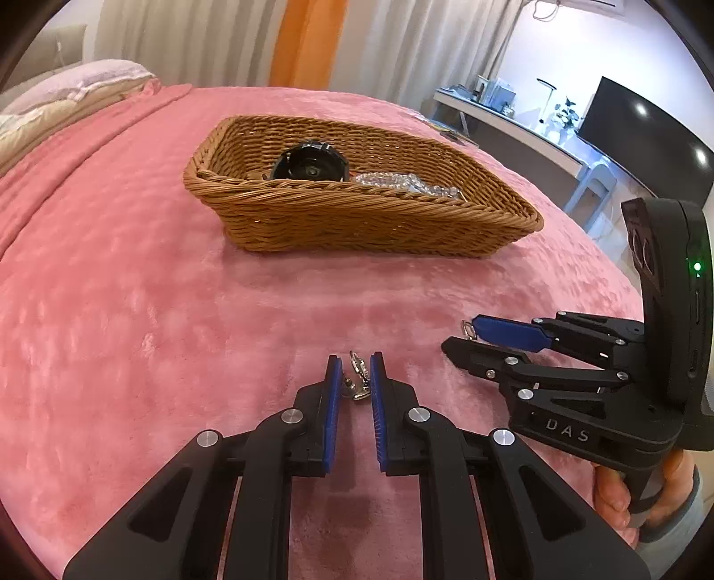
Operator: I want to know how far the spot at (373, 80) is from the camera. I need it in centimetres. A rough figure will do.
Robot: 155
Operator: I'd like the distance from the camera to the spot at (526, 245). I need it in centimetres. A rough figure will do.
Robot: 30
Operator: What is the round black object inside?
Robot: A brown wicker basket
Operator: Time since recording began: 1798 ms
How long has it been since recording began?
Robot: It has been 1798 ms since recording began.
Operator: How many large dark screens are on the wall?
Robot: There is one large dark screen on the wall.
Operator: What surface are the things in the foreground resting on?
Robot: They are resting on a soft pink cover spread over a bed.
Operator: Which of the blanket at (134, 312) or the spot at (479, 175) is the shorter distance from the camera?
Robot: blanket at (134, 312)
